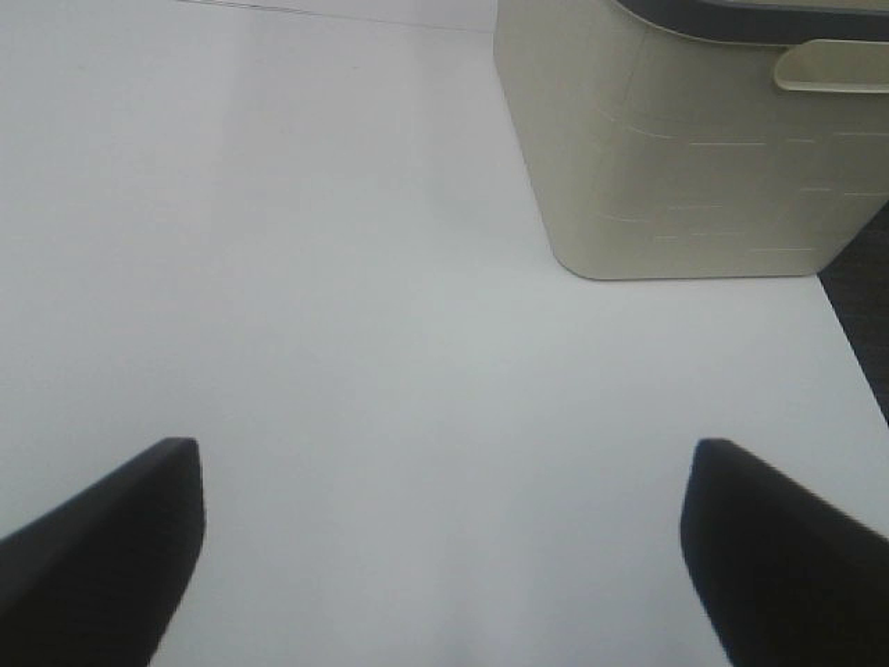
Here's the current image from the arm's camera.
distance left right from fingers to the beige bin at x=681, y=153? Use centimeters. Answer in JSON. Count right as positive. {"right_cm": 13.6}
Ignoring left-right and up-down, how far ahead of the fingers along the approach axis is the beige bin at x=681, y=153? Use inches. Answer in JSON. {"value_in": 11.3}
